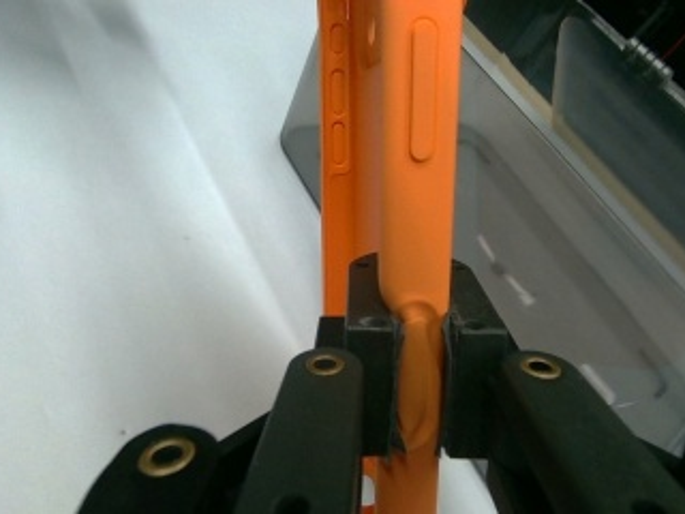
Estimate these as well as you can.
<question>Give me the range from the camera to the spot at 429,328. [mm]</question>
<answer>75</answer>
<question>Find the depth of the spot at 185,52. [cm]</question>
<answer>24.9</answer>
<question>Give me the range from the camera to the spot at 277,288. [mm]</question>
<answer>182</answer>
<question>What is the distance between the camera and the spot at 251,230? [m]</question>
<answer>0.194</answer>
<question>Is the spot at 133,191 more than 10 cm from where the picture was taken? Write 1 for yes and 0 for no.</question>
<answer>1</answer>
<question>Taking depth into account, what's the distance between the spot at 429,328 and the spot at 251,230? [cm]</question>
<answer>13.2</answer>
